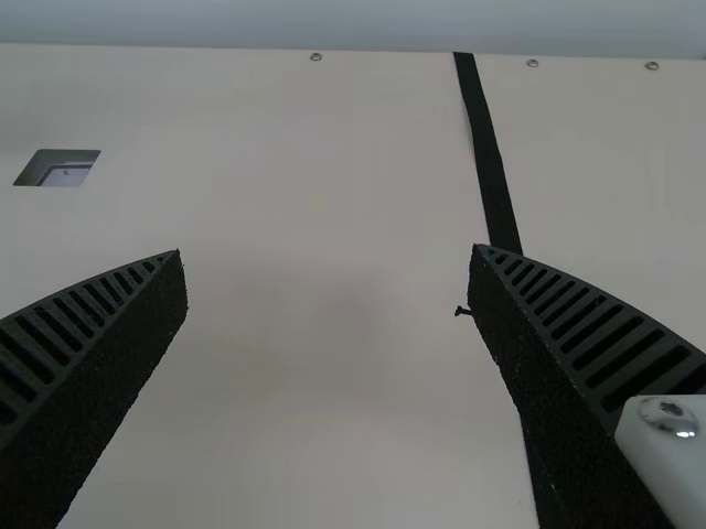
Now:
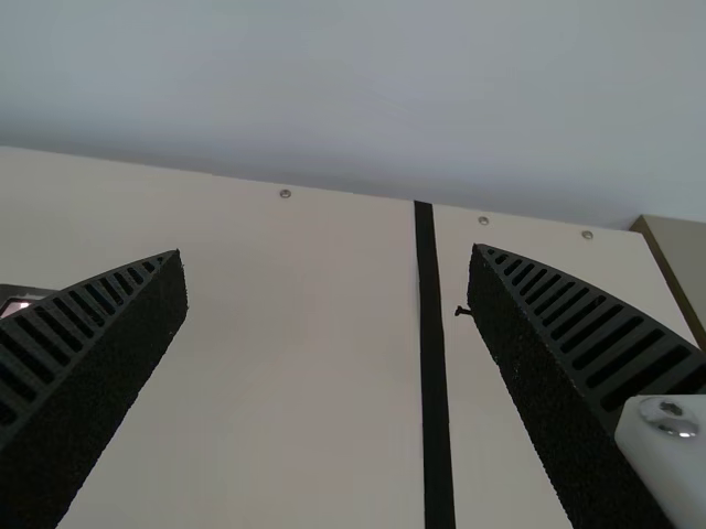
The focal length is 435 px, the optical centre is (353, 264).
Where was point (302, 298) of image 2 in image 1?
[344, 139]
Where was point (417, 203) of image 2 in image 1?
[457, 55]
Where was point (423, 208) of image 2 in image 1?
[464, 62]
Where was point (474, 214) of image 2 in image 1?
[522, 58]
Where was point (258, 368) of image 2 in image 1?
[305, 199]
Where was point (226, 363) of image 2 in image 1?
[272, 197]
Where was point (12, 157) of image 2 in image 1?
[40, 52]
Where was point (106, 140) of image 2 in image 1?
[129, 31]
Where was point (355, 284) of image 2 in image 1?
[399, 124]
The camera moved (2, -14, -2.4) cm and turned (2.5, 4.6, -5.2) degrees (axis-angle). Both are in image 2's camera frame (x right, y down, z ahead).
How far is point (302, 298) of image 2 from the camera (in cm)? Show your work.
In image 1: (344, 139)
Lens distortion: small
Corrected for the turn = (344, 139) rotated by (-2.5, -4.6, 5.2) degrees = (320, 157)
Parallax in y = 157 - 298 = -141 px
Pixels from centre = 157 - 264 = -107 px
Depth = (focal length × move down - pixels from centre × move ahead) / parallax = (435 × (-14) - (-107) × (-2.4)) / (-141) = (-6090 - 256.8) / (-141) = -6346.8 / (-141) = 45.0 cm
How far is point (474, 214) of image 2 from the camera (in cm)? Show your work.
In image 1: (522, 58)
Lens distortion: small
Corrected for the turn = (522, 58) rotated by (-2.5, -4.6, 5.2) degrees = (496, 100)
Parallax in y = 100 - 214 = -114 px
Pixels from centre = 100 - 264 = -164 px
Depth = (focal length × move down - pixels from centre × move ahead) / parallax = (435 × (-14) - (-164) × (-2.4)) / (-114) = (-6090 - 393.6) / (-114) = -6483.6 / (-114) = 56.9 cm
